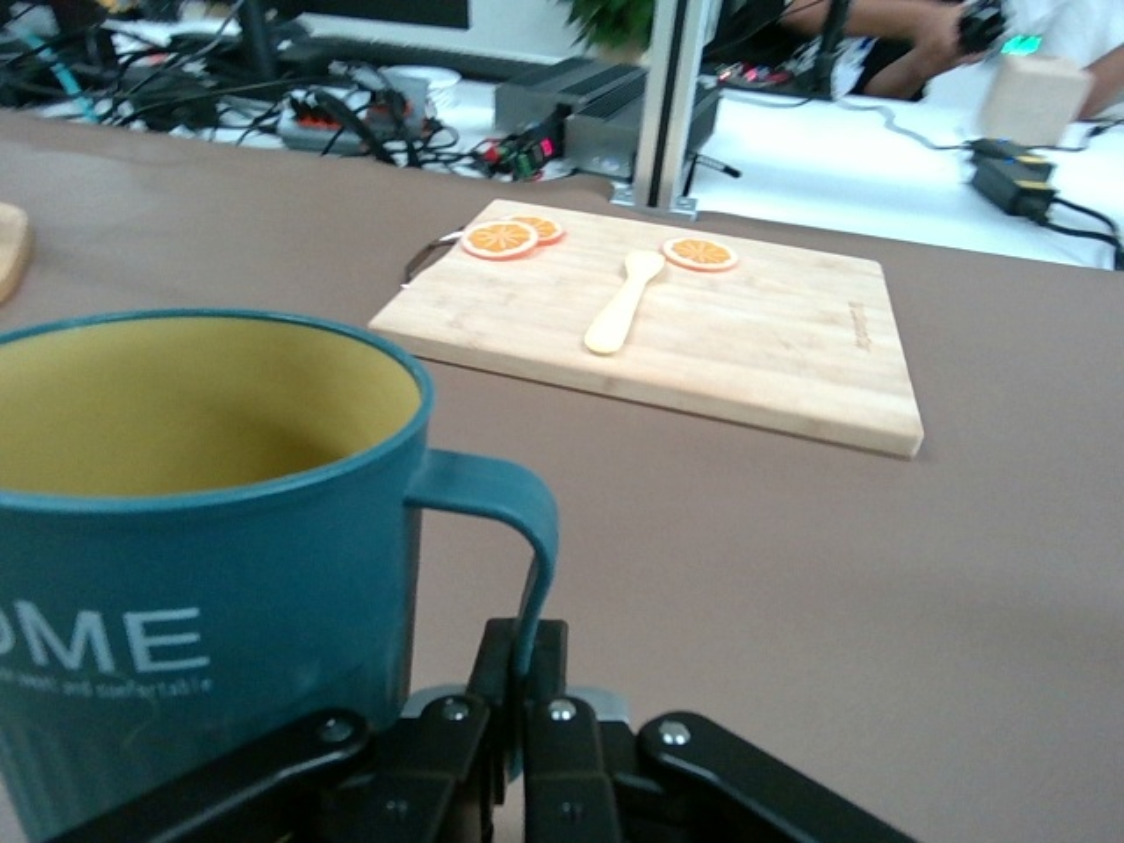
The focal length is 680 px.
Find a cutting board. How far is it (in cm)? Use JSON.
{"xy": [782, 341], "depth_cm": 43.6}
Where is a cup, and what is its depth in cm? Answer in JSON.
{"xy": [220, 475], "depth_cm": 14.7}
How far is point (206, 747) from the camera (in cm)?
10.4
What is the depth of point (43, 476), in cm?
12.6
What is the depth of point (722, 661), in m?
0.27
